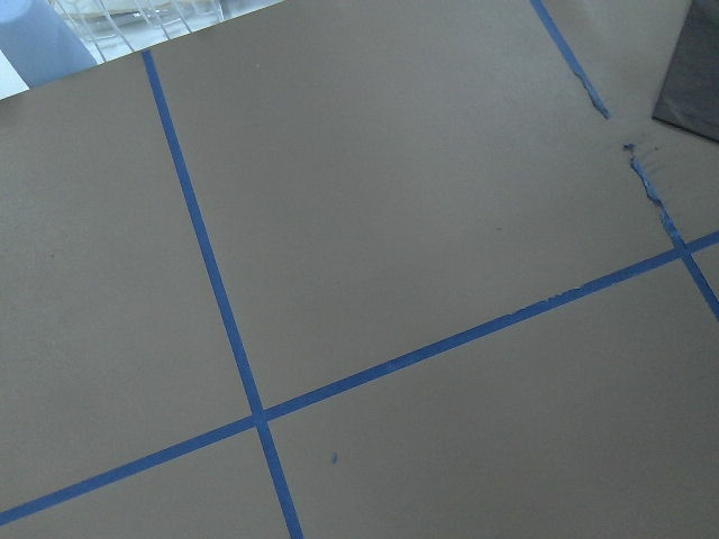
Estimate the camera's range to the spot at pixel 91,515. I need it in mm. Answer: 430 mm
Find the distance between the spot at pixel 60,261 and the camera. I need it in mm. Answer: 490 mm
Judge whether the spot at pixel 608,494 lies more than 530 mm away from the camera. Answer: nope
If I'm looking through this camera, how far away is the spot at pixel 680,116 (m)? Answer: 0.505 m
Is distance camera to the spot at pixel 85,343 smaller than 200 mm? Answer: nope
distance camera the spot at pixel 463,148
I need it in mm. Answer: 505 mm
